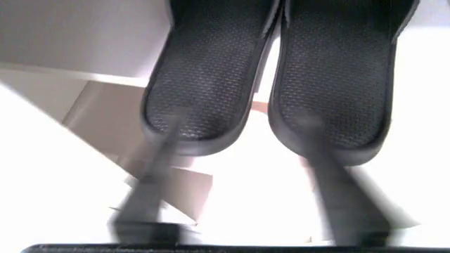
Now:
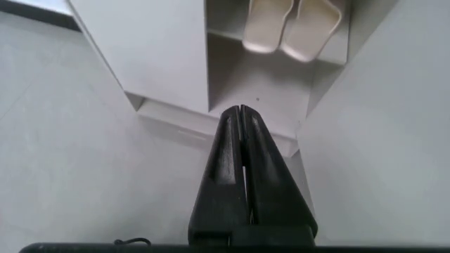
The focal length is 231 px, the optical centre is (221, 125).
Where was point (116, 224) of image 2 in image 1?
out of view
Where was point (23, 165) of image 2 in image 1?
out of view
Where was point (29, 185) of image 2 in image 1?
out of view
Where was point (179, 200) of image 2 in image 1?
out of view
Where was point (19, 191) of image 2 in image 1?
out of view
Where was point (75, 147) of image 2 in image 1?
out of view
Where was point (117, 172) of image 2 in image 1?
out of view
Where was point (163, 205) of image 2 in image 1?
out of view
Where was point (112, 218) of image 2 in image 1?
out of view
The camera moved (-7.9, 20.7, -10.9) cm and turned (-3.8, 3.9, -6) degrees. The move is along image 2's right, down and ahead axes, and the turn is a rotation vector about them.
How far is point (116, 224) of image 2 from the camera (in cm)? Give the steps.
In image 1: out of view, so can't triangulate
Depth ≈ 68.9 cm
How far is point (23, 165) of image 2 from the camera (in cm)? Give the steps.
In image 1: out of view, so can't triangulate
Depth ≈ 75.6 cm
